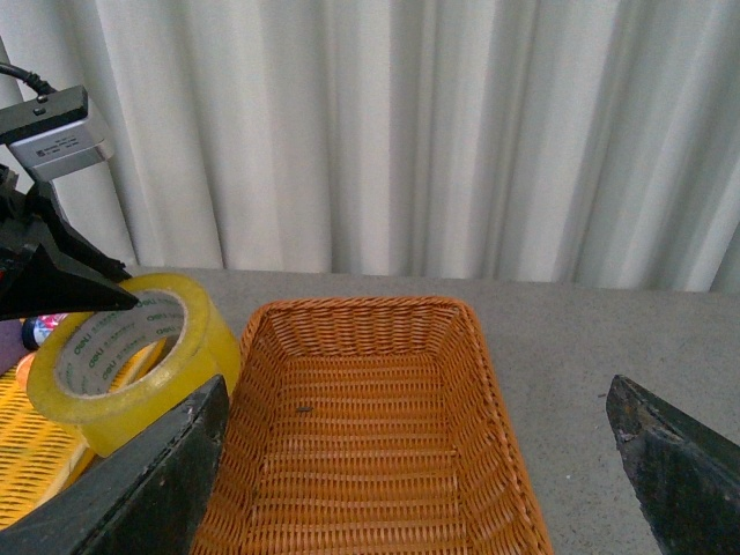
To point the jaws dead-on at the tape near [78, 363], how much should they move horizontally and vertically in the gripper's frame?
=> 7.6 inches left / 4.7 inches down.
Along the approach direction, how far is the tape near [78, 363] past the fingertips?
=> 5.8 inches.
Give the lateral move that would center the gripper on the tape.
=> 7.6 inches left.
